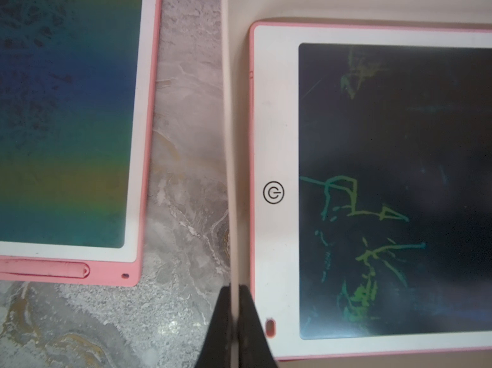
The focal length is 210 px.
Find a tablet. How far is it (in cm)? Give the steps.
Pixel: (397, 118)
Opposite edges: (395, 27), (395, 352)
Apparent span = 352 - 27 = 325 px
Physical span ≈ 18.5 cm
Distance from the camera = focal length × physical span / apparent span = 210 × 18.5 / 325 = 12.0 cm
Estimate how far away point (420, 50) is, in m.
0.129
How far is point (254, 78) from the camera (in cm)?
12.8
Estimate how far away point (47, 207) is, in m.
0.141
